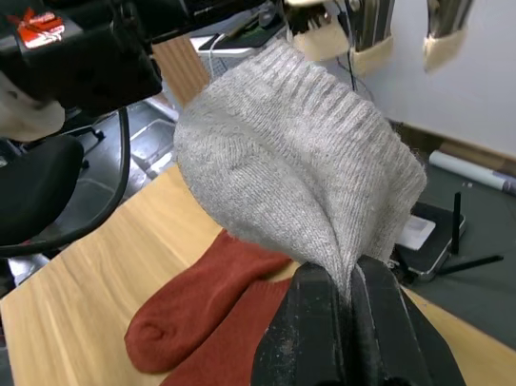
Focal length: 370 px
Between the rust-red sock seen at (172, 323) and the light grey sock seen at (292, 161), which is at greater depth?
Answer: I think the rust-red sock.
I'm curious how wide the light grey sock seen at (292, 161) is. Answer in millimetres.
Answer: Something like 56 millimetres.
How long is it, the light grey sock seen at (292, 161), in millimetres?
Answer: About 80 millimetres.
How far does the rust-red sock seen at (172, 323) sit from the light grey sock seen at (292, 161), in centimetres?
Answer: It's about 26.4 centimetres.
